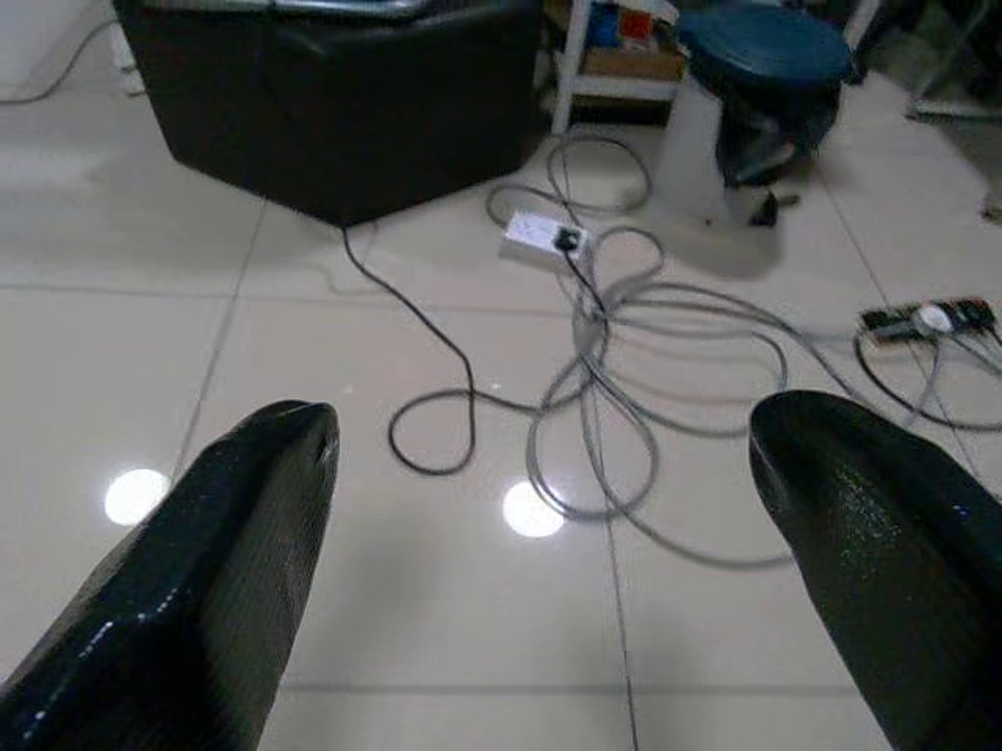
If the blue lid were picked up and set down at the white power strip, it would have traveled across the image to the left.
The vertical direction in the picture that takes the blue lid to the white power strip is down.
